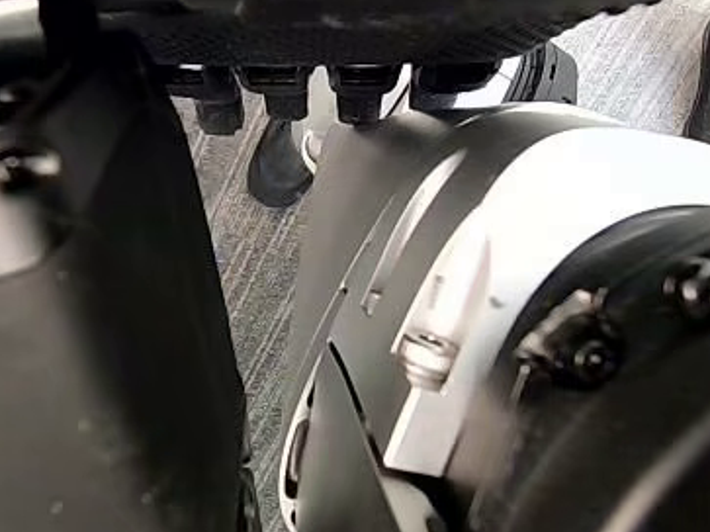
Along the viewing direction, how far away is the spot at column 542, row 323? No need to be exact. Don't use digits. Ten centimetres
Along the viewing direction, how far away is the spot at column 599, row 398? No need to be exact. Don't use digits. Nine centimetres
Along the viewing direction, how far away is the spot at column 216, row 439? No need to be exact. Don't use digits. Seven centimetres
Along the viewing direction, how far away is the spot at column 382, row 61? No need to be exact. Don't use digits. Nine centimetres
